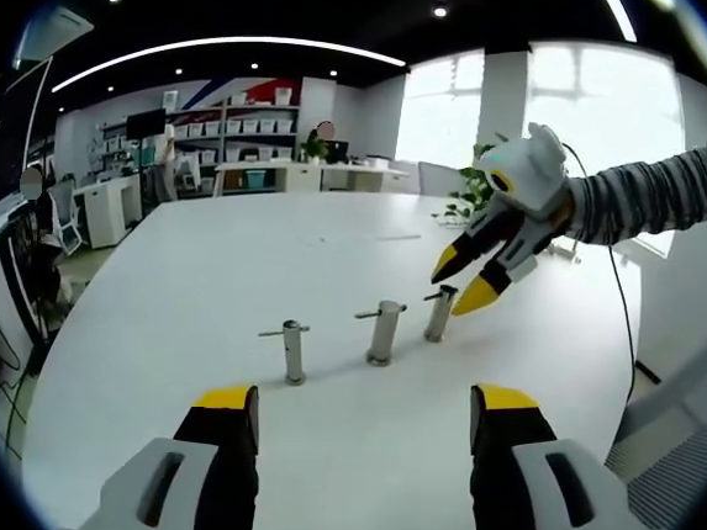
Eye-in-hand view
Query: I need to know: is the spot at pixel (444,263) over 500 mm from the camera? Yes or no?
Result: no
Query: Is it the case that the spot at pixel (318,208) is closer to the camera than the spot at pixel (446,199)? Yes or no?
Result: yes
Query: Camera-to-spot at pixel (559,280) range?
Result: The spot at pixel (559,280) sits about 503 mm away.
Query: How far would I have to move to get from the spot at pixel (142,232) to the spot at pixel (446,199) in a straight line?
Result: 1466 mm or so.
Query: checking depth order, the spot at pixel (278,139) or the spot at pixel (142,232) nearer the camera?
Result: The spot at pixel (142,232) is nearer.
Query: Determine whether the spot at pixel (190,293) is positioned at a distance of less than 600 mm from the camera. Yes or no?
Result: yes
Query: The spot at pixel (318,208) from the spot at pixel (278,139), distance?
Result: My estimate is 4604 mm.
